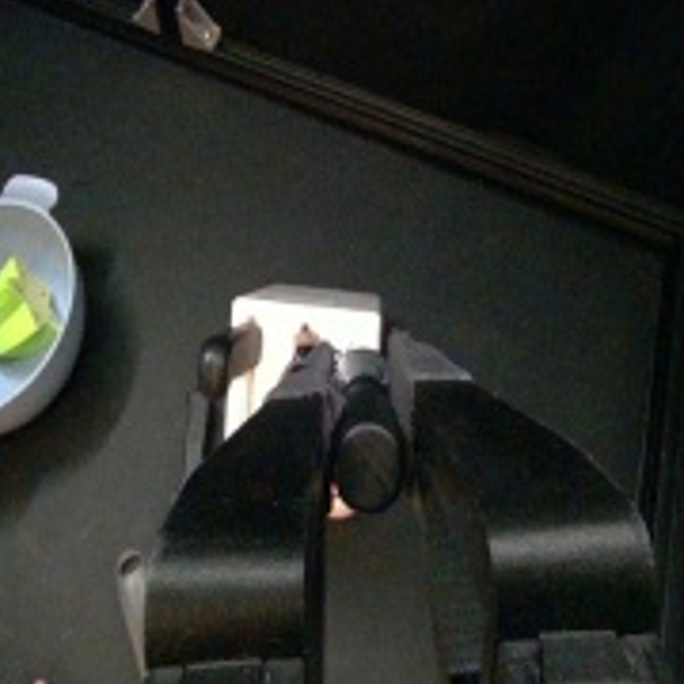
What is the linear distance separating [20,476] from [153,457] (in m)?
0.089

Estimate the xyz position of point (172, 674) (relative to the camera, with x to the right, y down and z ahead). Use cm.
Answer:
(-2.0, 3.0, 7.3)

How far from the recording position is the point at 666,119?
1.243 ft

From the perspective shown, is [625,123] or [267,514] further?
[625,123]

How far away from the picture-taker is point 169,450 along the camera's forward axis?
39.6cm

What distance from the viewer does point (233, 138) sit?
1.607 feet

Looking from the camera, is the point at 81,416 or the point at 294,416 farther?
the point at 81,416

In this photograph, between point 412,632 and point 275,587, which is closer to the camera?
point 275,587

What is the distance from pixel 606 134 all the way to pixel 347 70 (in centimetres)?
19.6

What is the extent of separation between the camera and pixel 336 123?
48.8 cm

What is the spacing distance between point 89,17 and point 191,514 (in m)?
0.554

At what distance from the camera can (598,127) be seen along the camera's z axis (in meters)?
0.407

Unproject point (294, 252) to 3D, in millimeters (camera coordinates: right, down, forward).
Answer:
(-36, -51, 449)

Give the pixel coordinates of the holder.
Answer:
(302, 321)

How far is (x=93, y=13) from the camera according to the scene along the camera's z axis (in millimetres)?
529

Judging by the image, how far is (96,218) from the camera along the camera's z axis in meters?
0.466

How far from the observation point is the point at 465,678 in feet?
0.343

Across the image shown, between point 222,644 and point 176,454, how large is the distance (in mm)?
337
